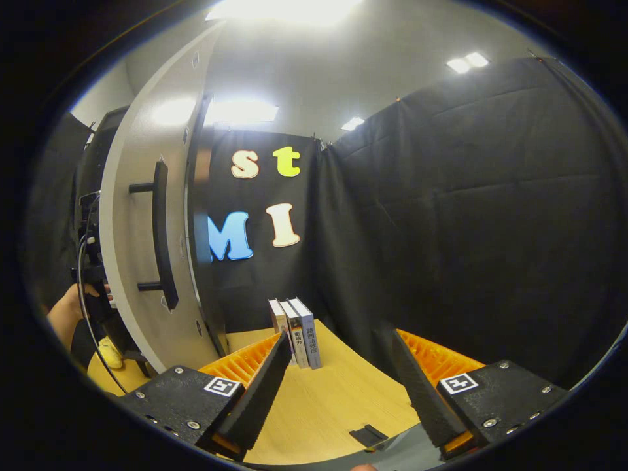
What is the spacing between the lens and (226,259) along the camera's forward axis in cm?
105.6

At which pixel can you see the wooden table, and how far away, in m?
(338, 399), 0.393 m

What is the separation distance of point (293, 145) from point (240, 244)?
2.761ft

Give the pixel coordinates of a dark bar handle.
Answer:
(160, 235)

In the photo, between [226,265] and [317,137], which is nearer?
[226,265]

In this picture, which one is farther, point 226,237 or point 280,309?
point 226,237

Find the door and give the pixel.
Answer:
[129, 261]

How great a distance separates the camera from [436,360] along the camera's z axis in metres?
0.084

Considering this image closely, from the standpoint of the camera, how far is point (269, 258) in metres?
1.143

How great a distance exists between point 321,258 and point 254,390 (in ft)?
3.854

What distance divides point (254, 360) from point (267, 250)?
1066 millimetres

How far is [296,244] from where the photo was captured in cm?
121.7

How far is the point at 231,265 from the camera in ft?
3.477

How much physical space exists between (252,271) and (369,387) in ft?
2.832

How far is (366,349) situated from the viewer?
0.973 metres

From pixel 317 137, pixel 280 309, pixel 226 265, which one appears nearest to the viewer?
pixel 280 309

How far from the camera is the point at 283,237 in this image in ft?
3.926

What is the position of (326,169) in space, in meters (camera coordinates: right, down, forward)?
(0.073, -0.503, 1.349)

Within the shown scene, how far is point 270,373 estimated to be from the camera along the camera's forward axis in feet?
0.319

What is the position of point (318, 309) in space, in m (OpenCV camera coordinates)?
(0.021, 0.503, 1.193)
